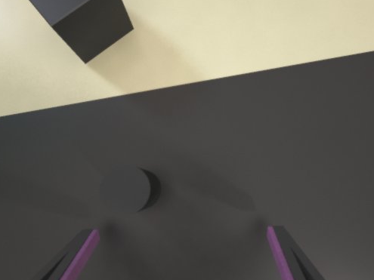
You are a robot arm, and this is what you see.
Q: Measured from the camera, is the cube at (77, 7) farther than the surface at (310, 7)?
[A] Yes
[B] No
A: [B] No
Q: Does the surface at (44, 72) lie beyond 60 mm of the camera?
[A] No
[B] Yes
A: [B] Yes
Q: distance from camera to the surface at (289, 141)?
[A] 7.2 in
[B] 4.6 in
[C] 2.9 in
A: [B] 4.6 in
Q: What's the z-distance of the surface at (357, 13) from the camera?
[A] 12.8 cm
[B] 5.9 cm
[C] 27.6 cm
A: [A] 12.8 cm
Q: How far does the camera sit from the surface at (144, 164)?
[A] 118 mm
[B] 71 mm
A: [A] 118 mm
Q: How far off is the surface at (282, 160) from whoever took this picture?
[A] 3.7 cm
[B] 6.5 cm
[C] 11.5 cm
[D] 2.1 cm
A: [C] 11.5 cm
